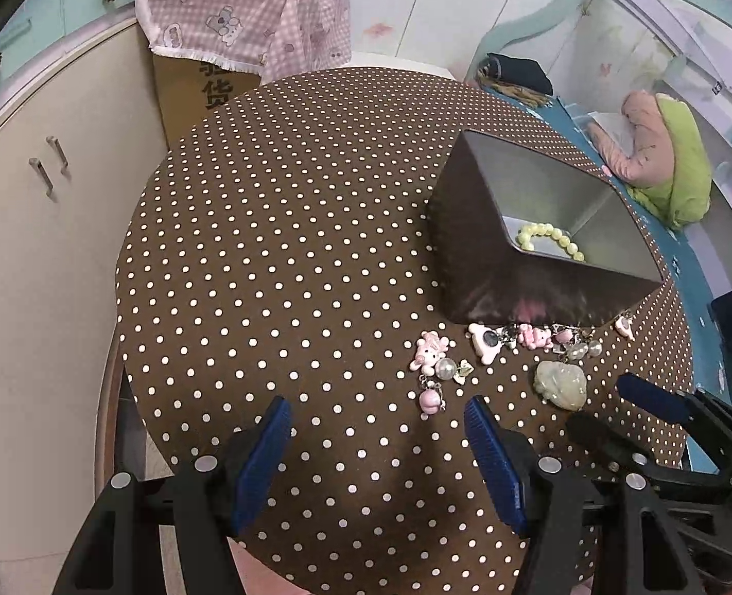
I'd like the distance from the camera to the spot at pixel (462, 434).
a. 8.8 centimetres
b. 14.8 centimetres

b. 14.8 centimetres

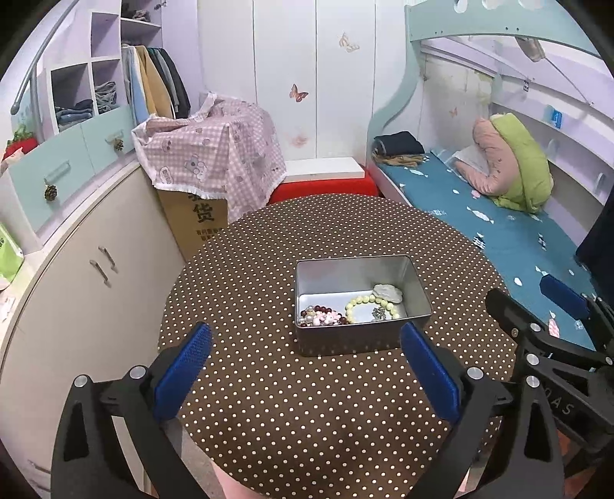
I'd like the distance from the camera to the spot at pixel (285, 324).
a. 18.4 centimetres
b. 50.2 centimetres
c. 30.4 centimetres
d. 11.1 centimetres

c. 30.4 centimetres

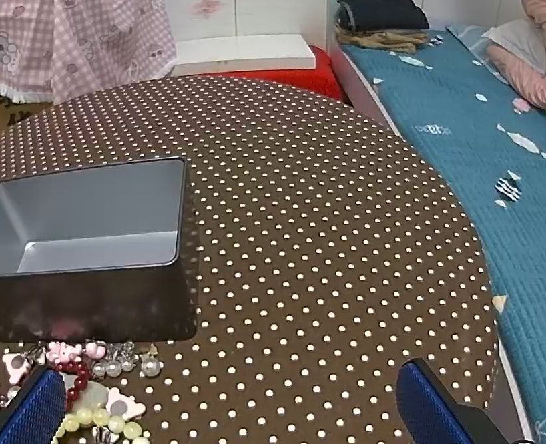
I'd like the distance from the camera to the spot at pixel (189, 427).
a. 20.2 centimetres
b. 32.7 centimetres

a. 20.2 centimetres

